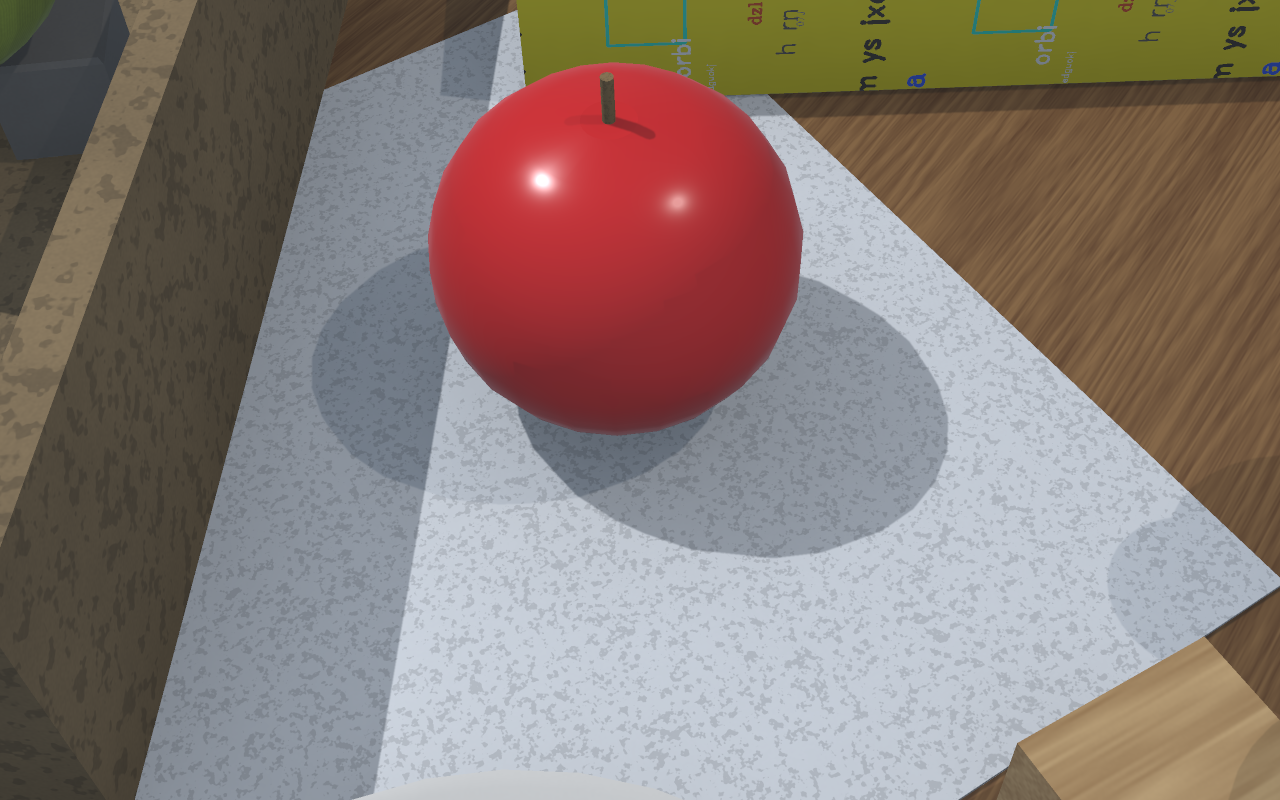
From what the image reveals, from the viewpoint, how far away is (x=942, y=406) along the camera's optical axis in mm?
334

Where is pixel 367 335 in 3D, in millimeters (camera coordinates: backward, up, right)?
(-350, 14, -61)

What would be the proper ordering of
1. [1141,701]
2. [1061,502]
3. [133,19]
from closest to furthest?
[1141,701], [1061,502], [133,19]

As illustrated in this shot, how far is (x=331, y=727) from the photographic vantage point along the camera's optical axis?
291 mm

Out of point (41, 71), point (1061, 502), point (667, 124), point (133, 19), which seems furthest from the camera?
point (133, 19)

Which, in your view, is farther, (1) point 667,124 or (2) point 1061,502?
(2) point 1061,502

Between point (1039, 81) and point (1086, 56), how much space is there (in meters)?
0.01

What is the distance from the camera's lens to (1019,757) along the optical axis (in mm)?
247

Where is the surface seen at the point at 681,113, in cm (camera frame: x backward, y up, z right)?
(-29.3, 5.3, 0.8)

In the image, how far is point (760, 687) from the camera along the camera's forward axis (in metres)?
0.29

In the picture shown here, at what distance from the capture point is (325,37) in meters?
0.40

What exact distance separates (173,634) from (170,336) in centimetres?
5.7

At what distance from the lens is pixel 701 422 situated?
33.3 centimetres

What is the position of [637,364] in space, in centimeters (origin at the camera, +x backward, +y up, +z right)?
(-28.9, 0.7, 0.0)

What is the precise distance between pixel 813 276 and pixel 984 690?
0.353ft

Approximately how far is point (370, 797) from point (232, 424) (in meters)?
0.10

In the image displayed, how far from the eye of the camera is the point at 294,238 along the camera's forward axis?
0.37 m

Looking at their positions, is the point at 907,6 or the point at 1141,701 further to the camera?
the point at 907,6

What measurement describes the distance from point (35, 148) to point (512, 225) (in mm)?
158

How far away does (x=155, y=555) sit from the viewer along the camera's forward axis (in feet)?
0.95

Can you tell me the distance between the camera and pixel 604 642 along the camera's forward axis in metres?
0.30

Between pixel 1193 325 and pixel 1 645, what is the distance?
251 mm
